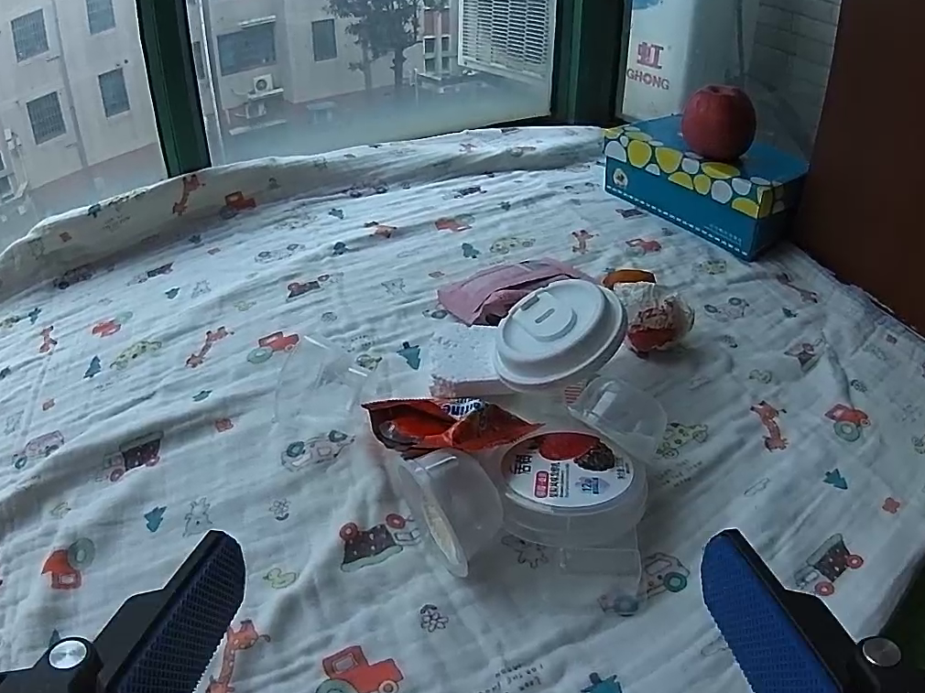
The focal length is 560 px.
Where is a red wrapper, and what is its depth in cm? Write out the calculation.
Pixel: (447, 424)
Opposite edges: (372, 429), (538, 429)
Size in the image = 538 - 372 = 166 px
Real size ≈ 9.9 cm
Distance = focal length · real size / size in the image = 560 · 9.9 / 166 = 33.4 cm
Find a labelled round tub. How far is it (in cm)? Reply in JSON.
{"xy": [575, 483], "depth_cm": 29.2}
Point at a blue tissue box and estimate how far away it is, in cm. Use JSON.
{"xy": [703, 186], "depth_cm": 53.5}
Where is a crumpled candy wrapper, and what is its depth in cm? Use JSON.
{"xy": [658, 314], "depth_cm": 39.3}
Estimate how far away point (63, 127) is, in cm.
49.0
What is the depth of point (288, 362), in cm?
42.3
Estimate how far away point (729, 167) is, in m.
0.524
